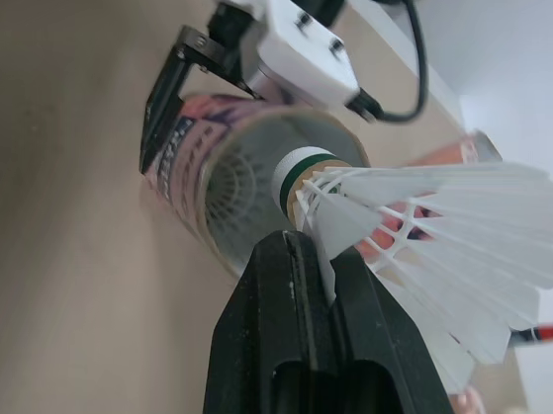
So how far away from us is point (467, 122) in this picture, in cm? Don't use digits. Eighty-one centimetres
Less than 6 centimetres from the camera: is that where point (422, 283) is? No
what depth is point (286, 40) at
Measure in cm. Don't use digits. Fifteen centimetres
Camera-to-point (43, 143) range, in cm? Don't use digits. Twenty-two centimetres
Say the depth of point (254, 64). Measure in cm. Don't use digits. Sixteen centimetres
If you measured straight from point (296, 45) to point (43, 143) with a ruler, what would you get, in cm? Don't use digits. Sixteen centimetres
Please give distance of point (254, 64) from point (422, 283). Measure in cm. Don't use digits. Eleven centimetres
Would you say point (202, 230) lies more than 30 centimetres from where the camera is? No
